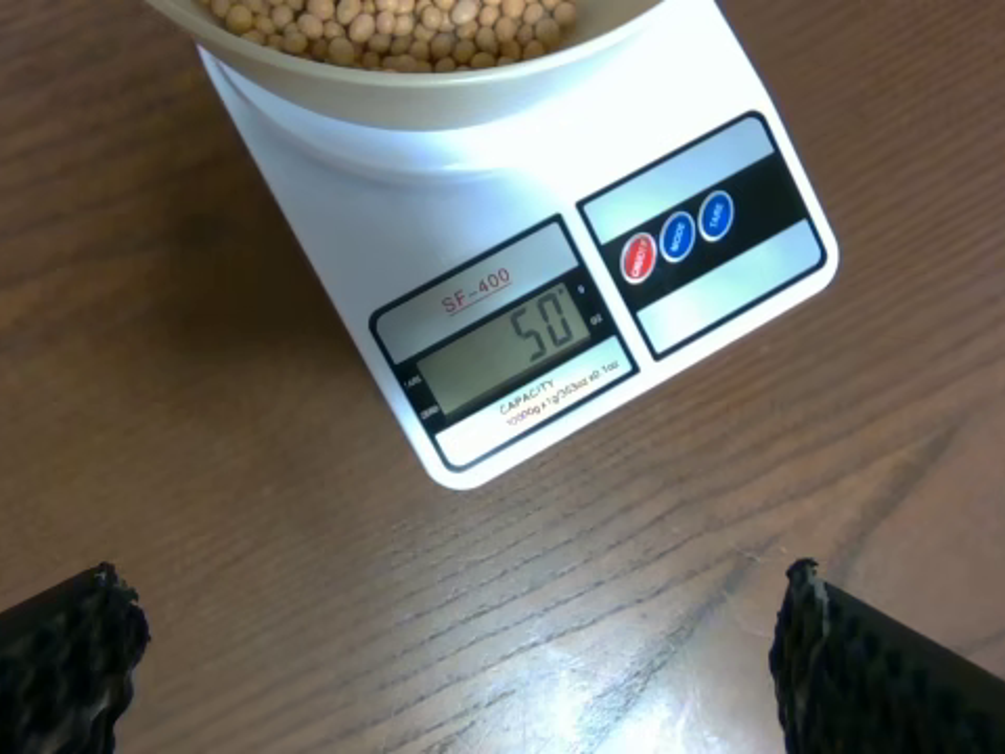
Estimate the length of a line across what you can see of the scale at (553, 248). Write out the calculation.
True span: about 15.3 cm
Edges: (322, 280), (741, 50)
Span in the image = sqrt((741 - 322)^2 + (280 - 50)^2) = 478 px
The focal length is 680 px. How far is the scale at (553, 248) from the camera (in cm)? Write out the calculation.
Depth = focal length * true span / span in the image = 680 * 15.3 / 478 = 21.8 cm
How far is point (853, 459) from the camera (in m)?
0.23
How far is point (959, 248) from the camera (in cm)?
23.2
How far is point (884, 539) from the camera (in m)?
0.23
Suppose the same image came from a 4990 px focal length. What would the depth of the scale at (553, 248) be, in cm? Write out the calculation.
Depth = focal length * true span / span in the image = 4990 * 15.3 / 478 = 159.7 cm
